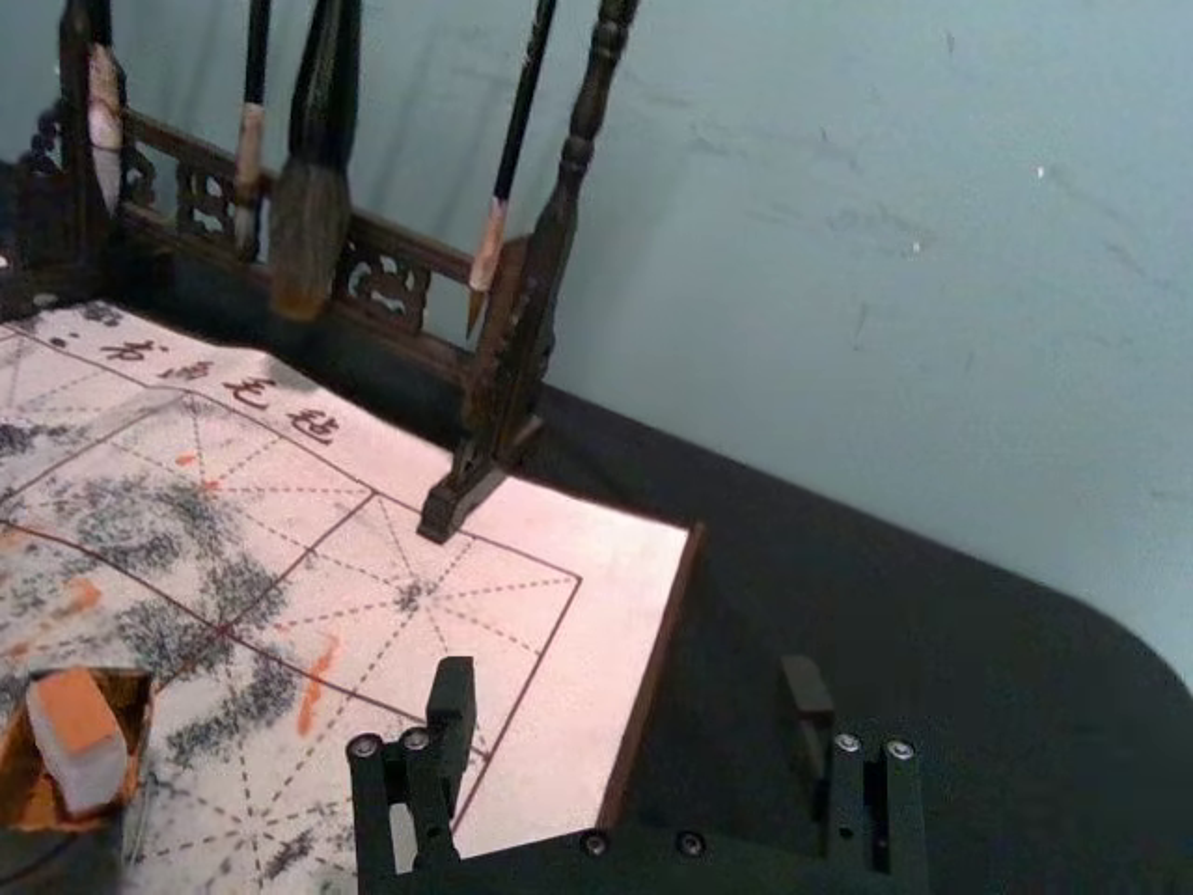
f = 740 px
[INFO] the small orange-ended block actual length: 3.0 cm.
